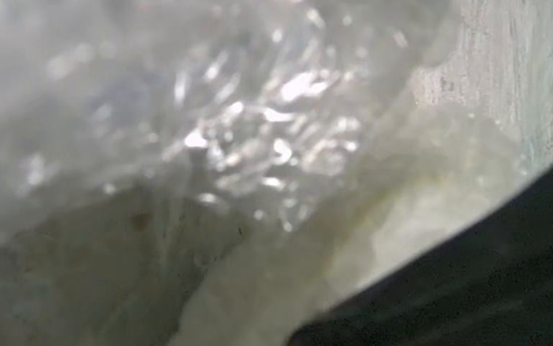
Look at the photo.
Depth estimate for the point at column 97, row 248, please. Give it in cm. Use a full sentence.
The point at column 97, row 248 is at a depth of 10.7 cm.
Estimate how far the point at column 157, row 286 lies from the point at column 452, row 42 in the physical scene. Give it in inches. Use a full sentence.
The distance separating the point at column 452, row 42 and the point at column 157, row 286 is roughly 8.2 in.
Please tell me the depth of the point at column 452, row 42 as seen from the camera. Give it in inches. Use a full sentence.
The depth of the point at column 452, row 42 is 10.3 in.
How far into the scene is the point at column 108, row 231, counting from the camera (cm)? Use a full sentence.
In this image, the depth of the point at column 108, row 231 is roughly 10.8 cm.
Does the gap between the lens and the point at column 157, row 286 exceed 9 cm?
Yes
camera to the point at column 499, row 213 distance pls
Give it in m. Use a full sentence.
The distance from the camera to the point at column 499, row 213 is 0.071 m.
